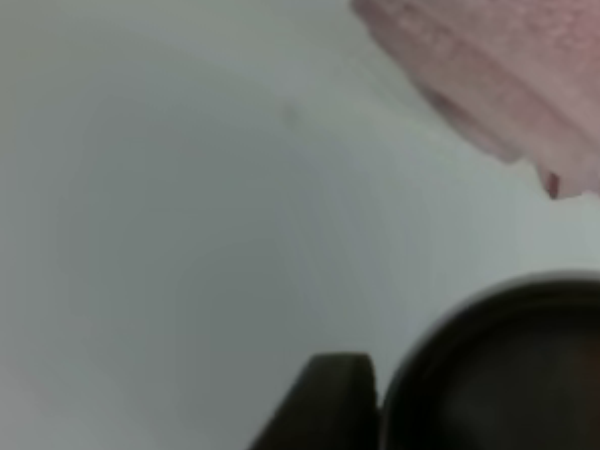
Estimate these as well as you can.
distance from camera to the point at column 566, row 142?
26.2cm

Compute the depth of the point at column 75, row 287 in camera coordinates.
33.6cm

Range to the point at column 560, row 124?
25.9cm

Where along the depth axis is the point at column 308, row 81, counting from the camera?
32.5cm

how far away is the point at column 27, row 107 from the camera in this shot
32.4cm

